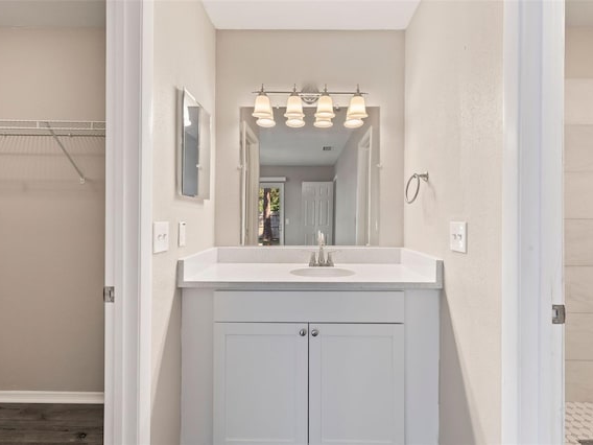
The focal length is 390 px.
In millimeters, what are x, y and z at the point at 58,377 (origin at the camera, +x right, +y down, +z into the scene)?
(-1422, 928, 2379)

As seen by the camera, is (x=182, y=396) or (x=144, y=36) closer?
(x=144, y=36)

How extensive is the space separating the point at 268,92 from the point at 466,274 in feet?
5.16

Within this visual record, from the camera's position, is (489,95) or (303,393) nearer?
(489,95)

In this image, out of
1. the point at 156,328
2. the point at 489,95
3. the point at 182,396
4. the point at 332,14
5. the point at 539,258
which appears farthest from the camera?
the point at 332,14

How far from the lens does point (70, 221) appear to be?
2.37 m

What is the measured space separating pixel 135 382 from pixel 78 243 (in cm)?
137

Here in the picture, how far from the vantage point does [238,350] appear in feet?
5.53

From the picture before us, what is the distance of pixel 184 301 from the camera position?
68.0 inches

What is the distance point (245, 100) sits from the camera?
7.78ft

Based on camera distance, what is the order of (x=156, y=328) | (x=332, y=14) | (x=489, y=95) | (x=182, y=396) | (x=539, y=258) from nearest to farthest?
(x=539, y=258), (x=489, y=95), (x=156, y=328), (x=182, y=396), (x=332, y=14)

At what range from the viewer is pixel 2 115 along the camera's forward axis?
2393 millimetres

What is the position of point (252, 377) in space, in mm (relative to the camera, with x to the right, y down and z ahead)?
(-189, 661, 1678)

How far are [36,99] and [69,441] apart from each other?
1.92m

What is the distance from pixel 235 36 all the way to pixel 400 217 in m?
1.47

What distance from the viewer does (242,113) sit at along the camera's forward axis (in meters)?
2.38

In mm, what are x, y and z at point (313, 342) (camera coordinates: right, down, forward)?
(74, 509, 1671)

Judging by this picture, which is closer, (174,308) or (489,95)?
(489,95)

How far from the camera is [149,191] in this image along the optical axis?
136 cm

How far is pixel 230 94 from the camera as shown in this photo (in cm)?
237

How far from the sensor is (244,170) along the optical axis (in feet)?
7.81

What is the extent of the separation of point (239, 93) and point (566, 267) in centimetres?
221

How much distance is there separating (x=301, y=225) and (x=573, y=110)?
1.74 m
